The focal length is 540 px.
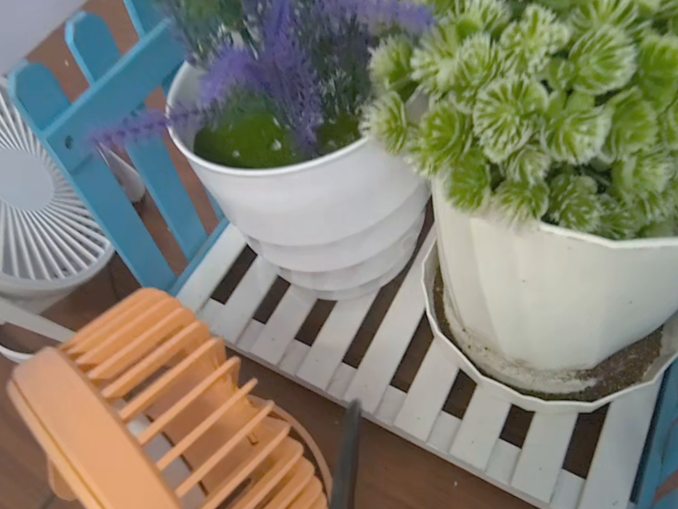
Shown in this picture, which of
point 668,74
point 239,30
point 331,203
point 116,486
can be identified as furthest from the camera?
point 331,203

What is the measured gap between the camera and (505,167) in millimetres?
187

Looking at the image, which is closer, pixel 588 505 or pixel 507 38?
pixel 507 38

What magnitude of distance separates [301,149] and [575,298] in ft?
0.42

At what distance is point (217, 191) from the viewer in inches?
9.79

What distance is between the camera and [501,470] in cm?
27.2

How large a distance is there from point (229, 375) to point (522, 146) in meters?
0.12

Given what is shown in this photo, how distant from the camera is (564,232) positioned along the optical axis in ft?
0.61

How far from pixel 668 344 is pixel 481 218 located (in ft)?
0.51

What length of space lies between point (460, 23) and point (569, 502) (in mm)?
210

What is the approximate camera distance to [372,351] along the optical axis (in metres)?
0.30

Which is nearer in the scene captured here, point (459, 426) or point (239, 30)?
point (239, 30)

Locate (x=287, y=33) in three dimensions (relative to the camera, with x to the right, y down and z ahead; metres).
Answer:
(-0.020, -0.074, 0.204)

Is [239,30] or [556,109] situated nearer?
[556,109]

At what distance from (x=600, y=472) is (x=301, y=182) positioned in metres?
0.20

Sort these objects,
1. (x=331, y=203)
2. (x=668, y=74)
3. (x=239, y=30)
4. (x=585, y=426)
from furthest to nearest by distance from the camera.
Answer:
(x=585, y=426)
(x=331, y=203)
(x=239, y=30)
(x=668, y=74)

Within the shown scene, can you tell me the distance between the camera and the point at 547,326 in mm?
246

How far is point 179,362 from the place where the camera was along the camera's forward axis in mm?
191

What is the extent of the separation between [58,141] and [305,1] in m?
0.13

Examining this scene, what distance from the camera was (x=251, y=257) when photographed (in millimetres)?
351

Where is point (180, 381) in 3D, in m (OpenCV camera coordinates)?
(-0.057, 0.043, 0.186)

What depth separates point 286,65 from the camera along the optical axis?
8.36 inches

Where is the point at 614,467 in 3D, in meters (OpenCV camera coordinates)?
(0.132, 0.098, 0.268)
